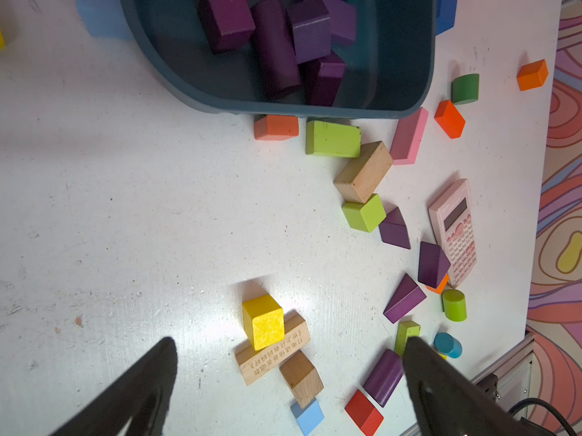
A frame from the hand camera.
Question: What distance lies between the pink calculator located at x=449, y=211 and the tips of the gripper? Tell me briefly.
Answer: Approximately 34.2 centimeters.

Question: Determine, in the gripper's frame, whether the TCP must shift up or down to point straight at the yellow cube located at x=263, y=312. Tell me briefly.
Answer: Shift down.

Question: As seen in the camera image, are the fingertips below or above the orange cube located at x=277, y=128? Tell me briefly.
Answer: In the camera image, the fingertips are below the orange cube located at x=277, y=128.

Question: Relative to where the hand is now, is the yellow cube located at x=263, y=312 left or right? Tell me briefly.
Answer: Hmm, left.

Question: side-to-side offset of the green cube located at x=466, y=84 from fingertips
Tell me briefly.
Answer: Roughly 23.7 centimeters to the right.

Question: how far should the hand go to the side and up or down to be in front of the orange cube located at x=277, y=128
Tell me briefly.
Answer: Adjust 0.9 centimeters to the left and 5.7 centimeters up.

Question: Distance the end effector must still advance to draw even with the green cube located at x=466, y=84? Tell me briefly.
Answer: 30.2 centimeters along the approach axis.

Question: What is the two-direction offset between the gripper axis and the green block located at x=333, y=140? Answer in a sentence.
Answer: It's 4.3 centimeters to the right and 4.1 centimeters up in the gripper's frame.

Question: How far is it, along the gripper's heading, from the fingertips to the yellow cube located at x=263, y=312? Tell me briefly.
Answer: Around 9.1 centimeters forward.

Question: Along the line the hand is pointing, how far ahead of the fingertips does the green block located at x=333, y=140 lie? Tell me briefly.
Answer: Around 18.3 centimeters to go.

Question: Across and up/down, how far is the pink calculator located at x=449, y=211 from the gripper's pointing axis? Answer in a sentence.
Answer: Move the gripper 22.7 centimeters to the right and 6.4 centimeters down.

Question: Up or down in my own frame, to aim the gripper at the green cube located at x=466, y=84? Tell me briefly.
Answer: Move up.

